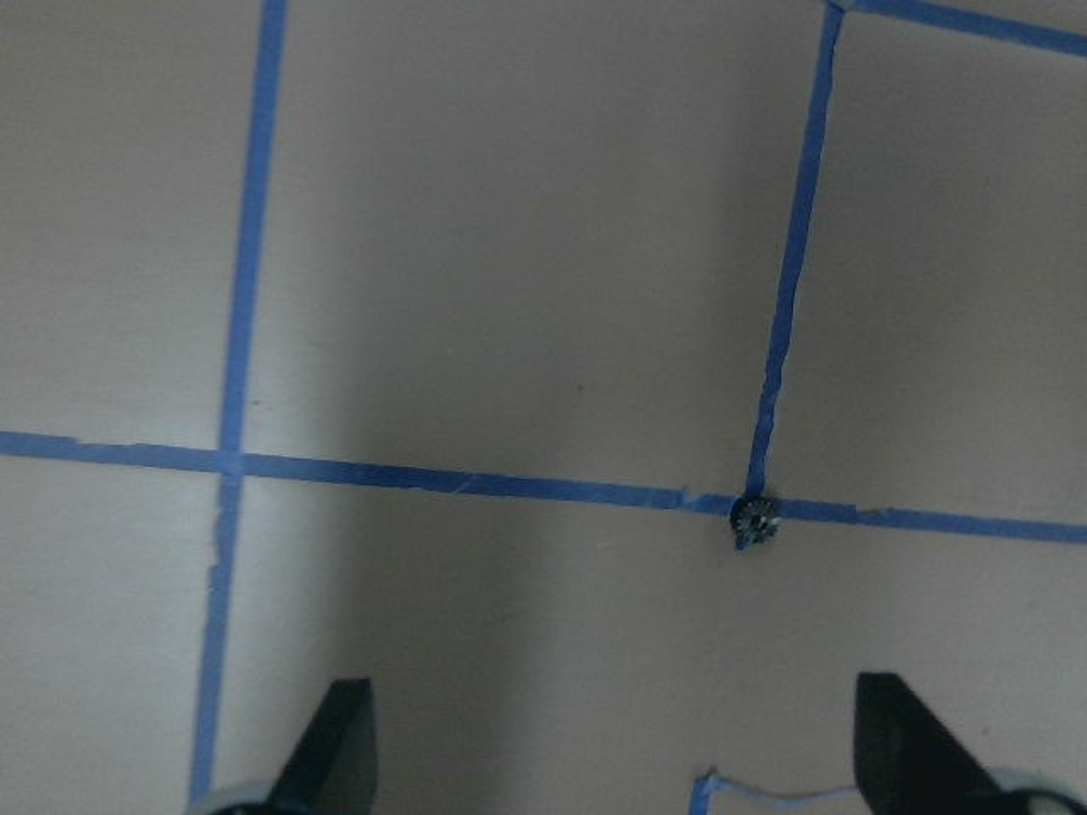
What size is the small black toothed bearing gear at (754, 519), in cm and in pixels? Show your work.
True span ≈ 2.4 cm
Edges: (754, 496), (754, 544)
Span in pixels = 544 - 496 = 48 px
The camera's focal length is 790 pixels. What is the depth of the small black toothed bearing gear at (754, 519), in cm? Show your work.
Distance from the camera = focal length * true span / span in pixels = 790 * 2.4 / 48 = 39.5 cm
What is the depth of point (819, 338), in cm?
37.9
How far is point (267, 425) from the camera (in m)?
0.350
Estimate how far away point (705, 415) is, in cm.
37.6
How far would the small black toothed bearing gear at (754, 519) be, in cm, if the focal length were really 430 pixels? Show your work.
Distance from the camera = focal length * true span / span in pixels = 430 * 2.4 / 48 = 21.5 cm
